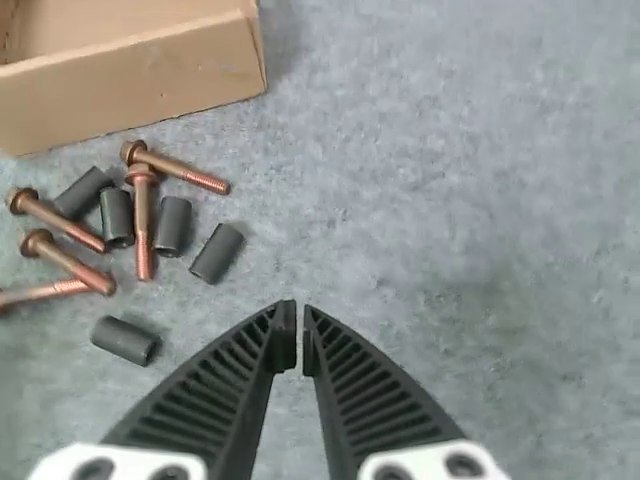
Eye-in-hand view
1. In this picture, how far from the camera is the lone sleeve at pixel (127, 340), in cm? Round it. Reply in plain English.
Its depth is about 24 centimetres.
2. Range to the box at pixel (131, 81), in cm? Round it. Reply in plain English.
28 centimetres.
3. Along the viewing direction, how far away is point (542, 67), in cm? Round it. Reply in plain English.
Approximately 32 centimetres.
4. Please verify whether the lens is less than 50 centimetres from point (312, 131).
Yes.
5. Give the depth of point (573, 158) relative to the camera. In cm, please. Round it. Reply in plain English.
29 centimetres from the camera.
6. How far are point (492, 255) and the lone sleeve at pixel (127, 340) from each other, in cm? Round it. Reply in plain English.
It comes to 21 centimetres.
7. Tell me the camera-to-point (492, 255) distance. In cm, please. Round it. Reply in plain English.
Approximately 27 centimetres.
